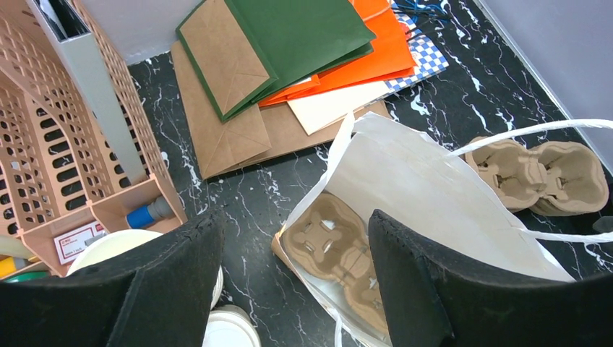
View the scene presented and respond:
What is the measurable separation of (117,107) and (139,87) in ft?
0.942

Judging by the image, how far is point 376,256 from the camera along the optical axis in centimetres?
13.6

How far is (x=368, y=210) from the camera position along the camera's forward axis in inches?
15.58

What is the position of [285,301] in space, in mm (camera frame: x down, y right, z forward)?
(180, -22, 447)

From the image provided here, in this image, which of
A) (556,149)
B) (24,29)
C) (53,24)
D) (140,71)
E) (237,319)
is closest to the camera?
(53,24)

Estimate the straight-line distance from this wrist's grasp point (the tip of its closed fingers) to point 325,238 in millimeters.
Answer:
309

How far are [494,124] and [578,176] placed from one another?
145 mm

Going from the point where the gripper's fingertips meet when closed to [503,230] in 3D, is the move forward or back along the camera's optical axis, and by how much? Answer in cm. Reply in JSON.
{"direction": "forward", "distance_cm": 8.7}

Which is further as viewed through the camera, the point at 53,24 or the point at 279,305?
the point at 279,305

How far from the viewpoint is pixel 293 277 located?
457 mm

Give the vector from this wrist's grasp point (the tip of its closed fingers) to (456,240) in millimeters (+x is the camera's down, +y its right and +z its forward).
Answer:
(40, 144, 134)

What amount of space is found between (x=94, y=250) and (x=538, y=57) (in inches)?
30.58

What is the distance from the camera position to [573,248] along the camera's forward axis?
1.635 feet

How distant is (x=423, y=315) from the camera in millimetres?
84

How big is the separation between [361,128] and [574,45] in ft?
1.815

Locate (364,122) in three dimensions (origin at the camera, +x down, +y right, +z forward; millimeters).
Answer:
(-44, 52, 257)

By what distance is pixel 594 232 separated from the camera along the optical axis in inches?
19.28

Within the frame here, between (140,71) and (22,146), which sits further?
(140,71)

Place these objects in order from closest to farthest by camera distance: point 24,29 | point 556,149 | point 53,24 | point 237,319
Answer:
point 53,24 → point 237,319 → point 24,29 → point 556,149

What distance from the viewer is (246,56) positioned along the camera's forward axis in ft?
1.505

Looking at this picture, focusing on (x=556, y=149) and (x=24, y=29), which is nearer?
(x=24, y=29)

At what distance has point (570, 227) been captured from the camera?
19.98 inches

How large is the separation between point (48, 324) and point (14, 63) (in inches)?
17.49

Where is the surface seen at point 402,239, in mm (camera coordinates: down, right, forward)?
(21, 33, 102)

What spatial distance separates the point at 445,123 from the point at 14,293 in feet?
1.936

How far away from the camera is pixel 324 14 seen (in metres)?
0.487

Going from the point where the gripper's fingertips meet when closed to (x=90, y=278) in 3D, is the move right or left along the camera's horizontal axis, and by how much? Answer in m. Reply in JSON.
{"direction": "left", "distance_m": 0.042}
